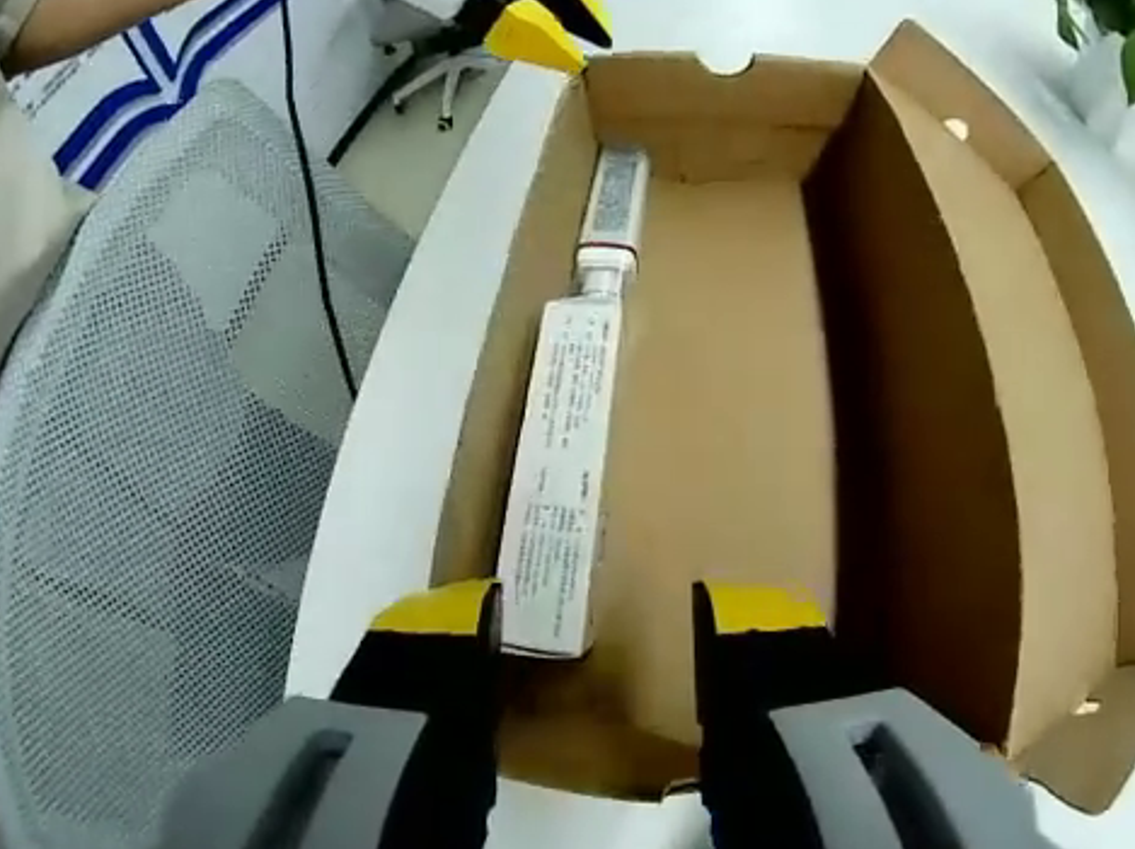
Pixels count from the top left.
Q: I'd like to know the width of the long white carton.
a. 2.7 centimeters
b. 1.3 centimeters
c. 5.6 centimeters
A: a. 2.7 centimeters
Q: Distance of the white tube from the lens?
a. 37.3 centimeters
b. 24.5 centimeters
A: b. 24.5 centimeters
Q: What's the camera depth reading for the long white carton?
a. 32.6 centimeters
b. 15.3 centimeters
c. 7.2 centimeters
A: b. 15.3 centimeters
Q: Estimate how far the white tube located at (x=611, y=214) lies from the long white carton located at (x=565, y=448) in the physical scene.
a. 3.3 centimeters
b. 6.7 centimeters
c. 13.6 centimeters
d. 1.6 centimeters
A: c. 13.6 centimeters
